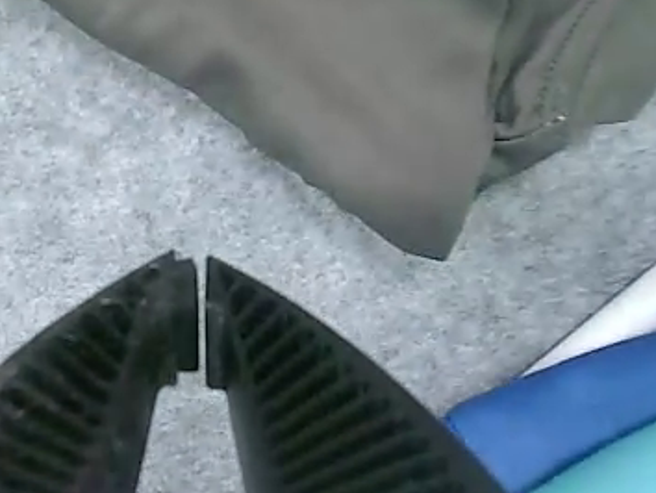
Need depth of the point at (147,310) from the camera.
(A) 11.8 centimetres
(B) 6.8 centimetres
(A)
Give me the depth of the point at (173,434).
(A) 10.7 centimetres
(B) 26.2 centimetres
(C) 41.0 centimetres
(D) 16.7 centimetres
(B)
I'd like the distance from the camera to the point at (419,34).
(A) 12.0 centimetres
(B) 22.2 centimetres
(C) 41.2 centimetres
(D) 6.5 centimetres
(B)
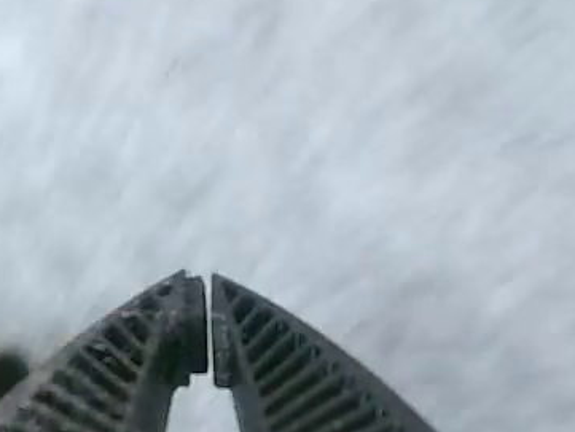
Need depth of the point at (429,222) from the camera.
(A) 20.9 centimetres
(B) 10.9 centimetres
(A)
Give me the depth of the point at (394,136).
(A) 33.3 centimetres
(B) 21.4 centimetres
(B)
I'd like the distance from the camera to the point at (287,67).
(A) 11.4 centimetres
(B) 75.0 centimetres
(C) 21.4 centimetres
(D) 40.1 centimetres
(C)
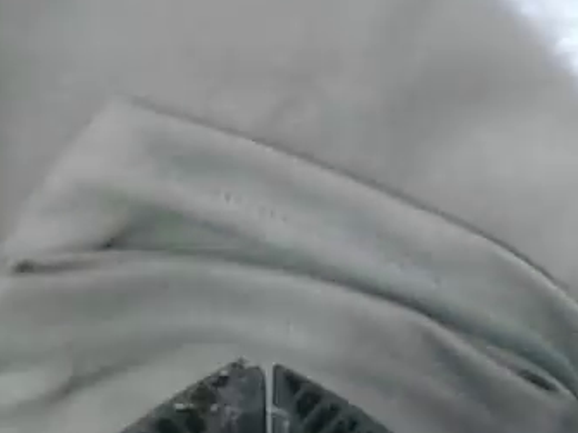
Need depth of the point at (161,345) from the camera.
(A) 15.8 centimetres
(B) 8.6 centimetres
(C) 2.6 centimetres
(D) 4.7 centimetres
(A)
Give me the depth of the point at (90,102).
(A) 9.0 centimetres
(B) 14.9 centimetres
(B)
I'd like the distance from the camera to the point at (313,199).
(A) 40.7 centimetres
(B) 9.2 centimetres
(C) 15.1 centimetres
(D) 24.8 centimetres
(C)
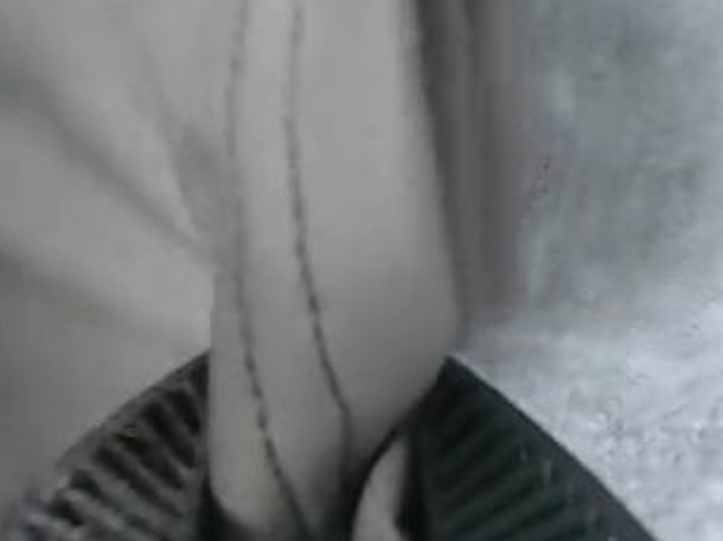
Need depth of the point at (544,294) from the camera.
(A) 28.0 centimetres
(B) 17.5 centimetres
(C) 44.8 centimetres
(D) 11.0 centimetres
(B)
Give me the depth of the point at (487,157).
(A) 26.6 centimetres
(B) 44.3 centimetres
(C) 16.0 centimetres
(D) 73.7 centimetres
(C)
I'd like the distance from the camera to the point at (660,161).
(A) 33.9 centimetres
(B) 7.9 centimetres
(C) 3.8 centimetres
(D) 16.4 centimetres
(D)
